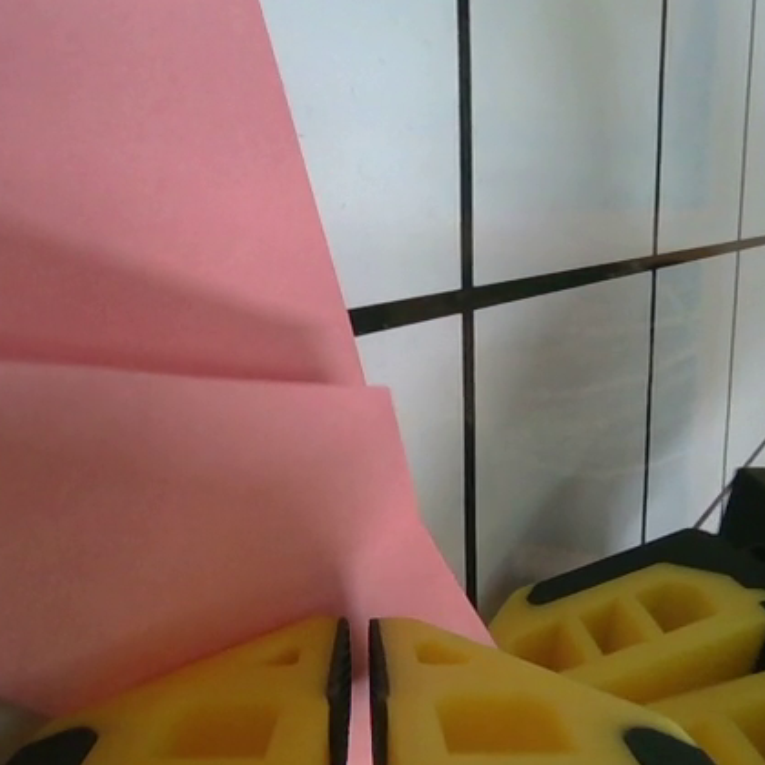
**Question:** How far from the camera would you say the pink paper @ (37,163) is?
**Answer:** 2.5 inches

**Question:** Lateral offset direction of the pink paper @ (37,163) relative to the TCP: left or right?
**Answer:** left

